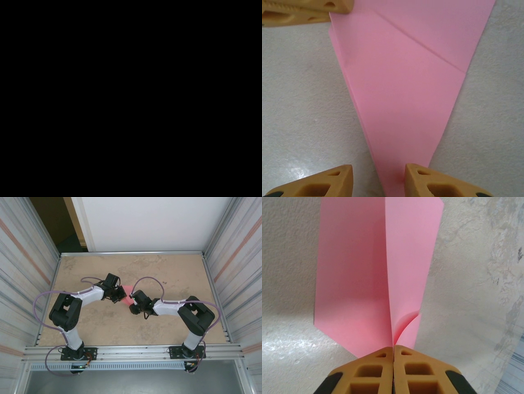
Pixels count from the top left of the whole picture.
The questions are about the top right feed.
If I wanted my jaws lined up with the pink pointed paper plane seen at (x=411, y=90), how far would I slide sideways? I'd say 2 cm to the right.
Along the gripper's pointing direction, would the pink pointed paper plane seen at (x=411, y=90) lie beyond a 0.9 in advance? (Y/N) Y
